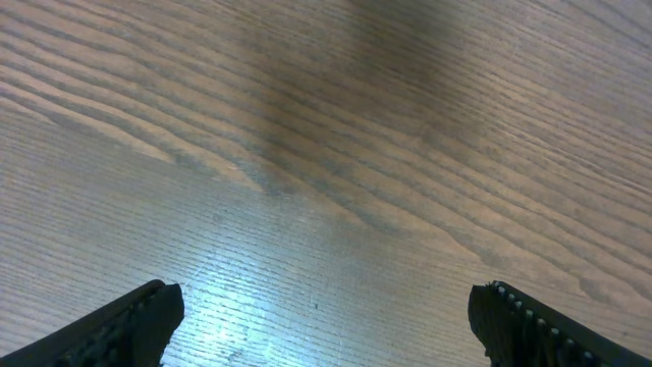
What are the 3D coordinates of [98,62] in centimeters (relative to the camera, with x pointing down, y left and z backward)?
(-7.7, 14.7, -20.9)

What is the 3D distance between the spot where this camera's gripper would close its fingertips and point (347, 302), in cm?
14.1

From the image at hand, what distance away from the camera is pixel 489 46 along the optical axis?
9.27 inches

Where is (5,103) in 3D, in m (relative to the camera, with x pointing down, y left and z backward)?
(-0.050, 0.201, -0.204)

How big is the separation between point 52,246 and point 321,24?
22.6cm

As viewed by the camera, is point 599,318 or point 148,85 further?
point 599,318

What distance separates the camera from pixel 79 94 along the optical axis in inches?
8.21

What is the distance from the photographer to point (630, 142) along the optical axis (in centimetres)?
24.7

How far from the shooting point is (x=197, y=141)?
216mm

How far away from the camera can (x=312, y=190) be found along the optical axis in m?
0.224

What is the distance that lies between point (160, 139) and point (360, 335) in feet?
0.616

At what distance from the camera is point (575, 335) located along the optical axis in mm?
65

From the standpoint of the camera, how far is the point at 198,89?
0.216 m

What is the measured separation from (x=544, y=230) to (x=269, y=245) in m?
0.199

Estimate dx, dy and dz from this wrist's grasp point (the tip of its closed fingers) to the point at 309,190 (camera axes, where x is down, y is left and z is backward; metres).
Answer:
(-0.029, 0.012, -0.128)

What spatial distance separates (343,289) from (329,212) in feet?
0.175

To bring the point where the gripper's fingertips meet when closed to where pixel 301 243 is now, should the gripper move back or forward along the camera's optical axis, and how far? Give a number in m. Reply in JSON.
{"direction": "forward", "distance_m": 0.128}

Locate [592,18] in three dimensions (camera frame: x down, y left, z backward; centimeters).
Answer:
(-12.2, -19.6, -24.3)

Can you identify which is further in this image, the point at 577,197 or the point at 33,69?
the point at 577,197

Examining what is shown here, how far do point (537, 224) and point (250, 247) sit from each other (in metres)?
0.206

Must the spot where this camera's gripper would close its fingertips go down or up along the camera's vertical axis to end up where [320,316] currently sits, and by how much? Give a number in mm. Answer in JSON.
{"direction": "down", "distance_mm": 57}

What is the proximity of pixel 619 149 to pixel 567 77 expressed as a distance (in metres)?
0.068

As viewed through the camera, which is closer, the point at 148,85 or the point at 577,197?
the point at 148,85

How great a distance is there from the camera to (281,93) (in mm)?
221

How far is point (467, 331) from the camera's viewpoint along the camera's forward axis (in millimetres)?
236
